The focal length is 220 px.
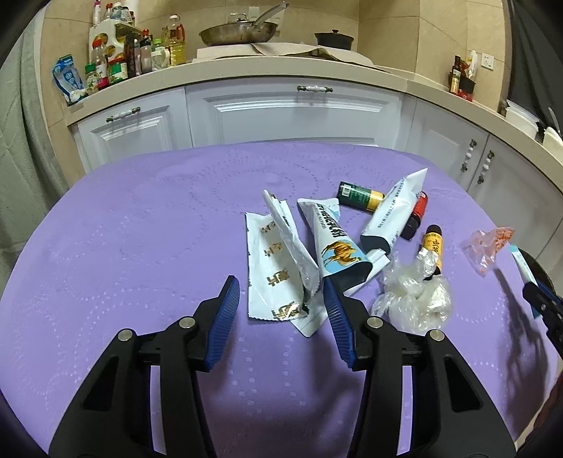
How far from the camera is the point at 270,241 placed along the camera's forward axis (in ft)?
0.633

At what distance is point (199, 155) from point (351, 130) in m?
0.606

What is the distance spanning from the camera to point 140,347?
0.206ft

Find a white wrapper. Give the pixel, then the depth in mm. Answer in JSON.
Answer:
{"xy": [271, 267], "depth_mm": 171}

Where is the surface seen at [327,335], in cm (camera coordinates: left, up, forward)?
(-3.0, -7.2, 13.2)

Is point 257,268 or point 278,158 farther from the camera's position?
point 278,158

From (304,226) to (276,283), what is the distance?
74mm

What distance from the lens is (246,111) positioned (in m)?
0.589

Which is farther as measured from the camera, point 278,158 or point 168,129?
point 168,129

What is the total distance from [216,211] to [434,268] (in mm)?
209

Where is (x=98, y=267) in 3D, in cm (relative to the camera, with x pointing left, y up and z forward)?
(18.9, -4.0, 16.0)

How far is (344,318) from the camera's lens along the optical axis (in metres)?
0.086

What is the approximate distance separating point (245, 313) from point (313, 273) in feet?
0.188

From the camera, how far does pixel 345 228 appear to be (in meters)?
0.212

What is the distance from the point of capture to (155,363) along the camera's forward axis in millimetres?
62

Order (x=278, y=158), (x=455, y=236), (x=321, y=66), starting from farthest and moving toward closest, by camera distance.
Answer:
(x=321, y=66)
(x=278, y=158)
(x=455, y=236)

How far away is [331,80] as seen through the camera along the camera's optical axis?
22.73 inches

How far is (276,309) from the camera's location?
0.142 m
